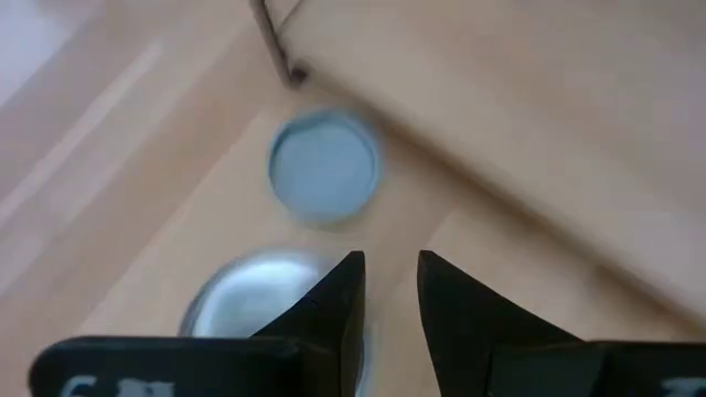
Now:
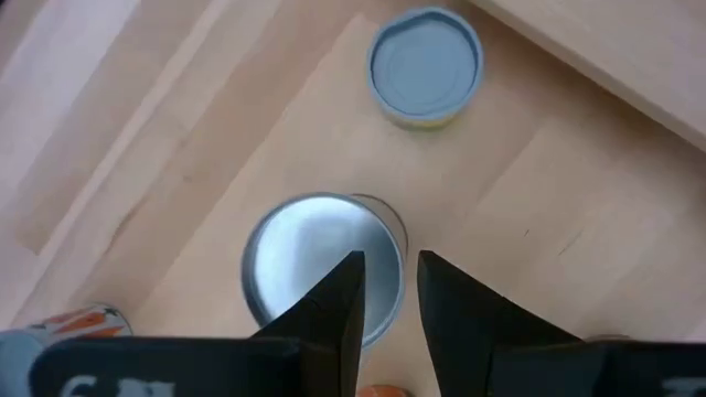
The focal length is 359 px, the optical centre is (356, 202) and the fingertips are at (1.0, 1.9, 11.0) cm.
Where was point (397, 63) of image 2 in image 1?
[298, 161]
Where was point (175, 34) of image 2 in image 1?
[62, 124]
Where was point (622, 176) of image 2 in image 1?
[525, 264]
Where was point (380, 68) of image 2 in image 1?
[281, 164]
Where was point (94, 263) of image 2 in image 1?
out of view
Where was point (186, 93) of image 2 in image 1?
[71, 181]
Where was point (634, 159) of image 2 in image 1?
[531, 249]
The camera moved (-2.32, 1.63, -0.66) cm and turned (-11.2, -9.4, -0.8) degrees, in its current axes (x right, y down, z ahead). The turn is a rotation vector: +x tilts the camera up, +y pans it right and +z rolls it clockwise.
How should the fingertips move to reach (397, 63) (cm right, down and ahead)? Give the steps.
Match in image 1: (298, 161)
Lens distortion: small
Corrected for the turn = (298, 161) rotated by (11.2, 9.4, 0.8) degrees = (357, 88)
Disparity in x = 357 - 397 = -40 px
Pixels from centre = 357 - 356 = 1 px
Depth = (focal length * move right - pixels from centre * move ahead) / disparity = (359 * (-2.32) - 1 * (-0.66)) / (-40) = (-832.88 - (-0.66)) / (-40) = -832.22 / (-40) = 20.8 cm
Right of the camera = (x - centre x) * depth / focal length = (397 - 356) * 20.8 / 359 = 2.4 cm
Down from the camera = (y - centre y) * depth / focal length = (63 - 202) * 20.8 / 359 = -8.1 cm
From the fingertips = (right, down, depth) - fingertips = (2.4, -8.1, 20.8) - (1.0, 1.9, 11.0) = (1.4, -10.0, 9.8) cm
Would closing now pinch that exact spot? no
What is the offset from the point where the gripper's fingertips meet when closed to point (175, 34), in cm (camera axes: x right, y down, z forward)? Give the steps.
Match in image 1: (62, 124)
Lens distortion: small
Corrected for the turn = (62, 124) rotated by (11.2, 9.4, 0.8) degrees = (137, 56)
Disparity in x = 137 - 175 = -38 px
Pixels from centre = 137 - 356 = -219 px
Depth = (focal length * move right - pixels from centre * move ahead) / disparity = (359 * (-2.32) - (-219) * (-0.66)) / (-38) = (-832.88 - 144.54) / (-38) = -977.42 / (-38) = 25.7 cm
Right of the camera ~ -13.1 cm
Down from the camera ~ -12.2 cm
From the fingertips = (right, down, depth) - fingertips = (-13.1, -12.2, 25.7) - (1.0, 1.9, 11.0) = (-14.1, -14.1, 14.7) cm
Would closing now pinch that exact spot? no
